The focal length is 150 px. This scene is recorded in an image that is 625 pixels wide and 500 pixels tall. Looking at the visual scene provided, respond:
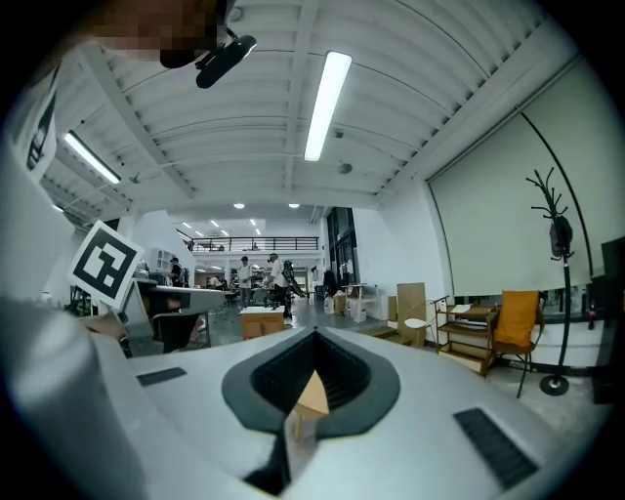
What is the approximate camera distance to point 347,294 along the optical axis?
12.287 feet

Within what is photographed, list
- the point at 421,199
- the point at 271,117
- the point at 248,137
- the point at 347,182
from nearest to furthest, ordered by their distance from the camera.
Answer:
the point at 271,117, the point at 248,137, the point at 421,199, the point at 347,182

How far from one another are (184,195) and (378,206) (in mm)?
4010

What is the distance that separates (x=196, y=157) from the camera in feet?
5.14

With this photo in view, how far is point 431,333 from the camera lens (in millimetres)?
1696

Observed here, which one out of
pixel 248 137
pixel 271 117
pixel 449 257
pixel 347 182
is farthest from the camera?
pixel 347 182

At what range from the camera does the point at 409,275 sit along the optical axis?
88.92 inches

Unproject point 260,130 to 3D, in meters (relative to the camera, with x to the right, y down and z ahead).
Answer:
(-0.665, -1.481, 1.419)

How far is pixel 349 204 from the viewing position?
2.89 m

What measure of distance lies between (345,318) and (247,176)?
11.365 ft

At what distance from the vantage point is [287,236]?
5442 millimetres

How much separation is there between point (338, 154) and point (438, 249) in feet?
6.53

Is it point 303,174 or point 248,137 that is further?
point 303,174

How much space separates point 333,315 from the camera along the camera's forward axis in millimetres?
3504

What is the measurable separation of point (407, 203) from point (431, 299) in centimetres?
162.0

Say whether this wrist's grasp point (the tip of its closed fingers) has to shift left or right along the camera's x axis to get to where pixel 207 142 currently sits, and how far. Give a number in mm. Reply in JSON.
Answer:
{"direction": "left", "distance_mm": 1392}

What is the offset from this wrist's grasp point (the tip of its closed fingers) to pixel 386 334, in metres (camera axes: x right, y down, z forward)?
(1.218, 1.346, 2.076)

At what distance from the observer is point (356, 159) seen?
6.673ft

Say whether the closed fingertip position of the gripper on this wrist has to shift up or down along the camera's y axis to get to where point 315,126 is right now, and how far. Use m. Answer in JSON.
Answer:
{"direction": "up", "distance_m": 1.284}

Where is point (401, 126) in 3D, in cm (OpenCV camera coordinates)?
(111.2, -162.1, 137.9)

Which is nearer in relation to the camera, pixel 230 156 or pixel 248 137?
pixel 248 137

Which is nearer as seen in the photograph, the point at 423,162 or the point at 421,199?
the point at 423,162

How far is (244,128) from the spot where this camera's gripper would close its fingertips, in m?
2.15

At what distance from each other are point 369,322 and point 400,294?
0.83 m

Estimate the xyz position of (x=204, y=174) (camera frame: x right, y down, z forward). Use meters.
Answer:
(-1.838, -1.303, 1.939)

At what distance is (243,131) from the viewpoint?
1.39 m

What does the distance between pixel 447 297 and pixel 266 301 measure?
8.603ft
